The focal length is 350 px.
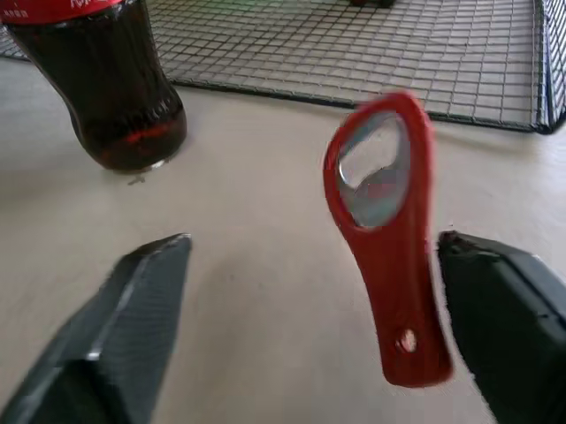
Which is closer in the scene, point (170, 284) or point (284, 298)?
point (170, 284)

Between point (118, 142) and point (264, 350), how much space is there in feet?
0.413

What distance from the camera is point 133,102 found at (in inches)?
6.60

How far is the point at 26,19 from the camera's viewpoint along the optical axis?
0.130 meters

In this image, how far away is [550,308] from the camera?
6.0 cm

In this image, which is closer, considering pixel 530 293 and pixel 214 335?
pixel 530 293

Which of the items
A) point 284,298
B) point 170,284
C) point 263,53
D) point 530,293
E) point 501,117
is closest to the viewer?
point 530,293

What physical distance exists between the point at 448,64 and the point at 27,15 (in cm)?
22.8

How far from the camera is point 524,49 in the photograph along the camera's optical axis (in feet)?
0.748

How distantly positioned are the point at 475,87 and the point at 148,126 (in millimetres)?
186

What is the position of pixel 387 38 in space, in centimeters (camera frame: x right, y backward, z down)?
(8.1, -26.1, -13.0)

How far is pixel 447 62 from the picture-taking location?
22.8 cm

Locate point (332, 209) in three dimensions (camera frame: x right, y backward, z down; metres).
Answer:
(0.015, -0.102, 0.000)

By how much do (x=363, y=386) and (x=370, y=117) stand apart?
77mm

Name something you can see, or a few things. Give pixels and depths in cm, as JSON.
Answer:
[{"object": "opener", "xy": [386, 243], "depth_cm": 8.7}]

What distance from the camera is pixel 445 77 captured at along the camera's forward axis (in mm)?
216

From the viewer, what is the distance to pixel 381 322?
0.085 m

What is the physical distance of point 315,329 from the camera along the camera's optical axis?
11.6 cm
